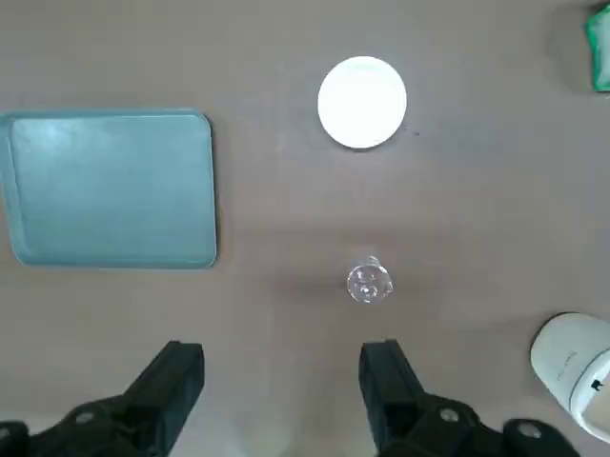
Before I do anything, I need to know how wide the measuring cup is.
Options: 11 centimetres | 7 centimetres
7 centimetres
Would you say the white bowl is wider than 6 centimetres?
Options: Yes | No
Yes
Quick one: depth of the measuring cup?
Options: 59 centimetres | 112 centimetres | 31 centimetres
59 centimetres
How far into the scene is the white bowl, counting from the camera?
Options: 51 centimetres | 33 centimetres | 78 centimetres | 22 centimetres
51 centimetres
